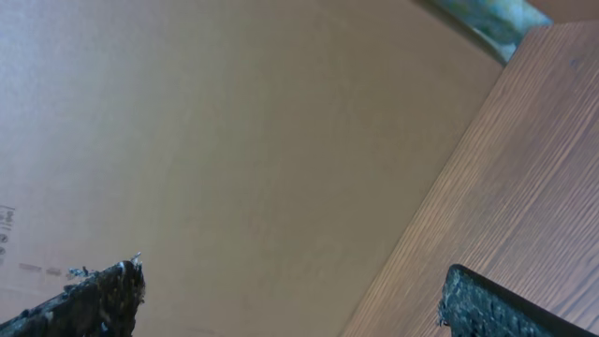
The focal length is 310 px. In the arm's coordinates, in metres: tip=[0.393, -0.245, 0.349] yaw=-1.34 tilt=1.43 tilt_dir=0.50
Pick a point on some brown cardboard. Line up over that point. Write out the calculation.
Brown cardboard: pixel (231, 131)
Spot straight below the gripper: right of the picture
Gap right in the picture ≈ -0.207 m
Gap up in the picture ≈ 0.333 m
Picture right, in the arm's axes = (cos(yaw), sin(yaw)) = (cos(-1.34), sin(-1.34)) = (0.229, -0.973)
Picture up, in the arm's axes = (-sin(yaw), cos(yaw)) = (0.973, 0.229)
Move = gap right × picture right + gap up × picture up = -0.207 × (0.229, -0.973) + 0.333 × (0.973, 0.229) = (0.277, 0.278) m
Target = tip + move = (0.393, -0.245) + (0.277, 0.278) = (0.670, 0.033) m
Length of the move = √(0.277² + 0.278²) = 0.392 m
Lined up already (within 0.02 m)? 0.392 ≥ 0.02, so no
